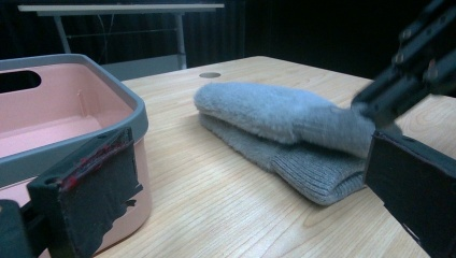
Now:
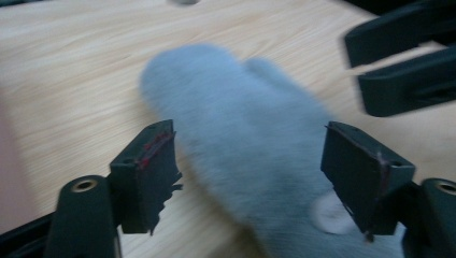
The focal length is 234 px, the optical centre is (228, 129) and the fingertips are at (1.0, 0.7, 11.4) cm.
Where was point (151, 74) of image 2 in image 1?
[206, 90]
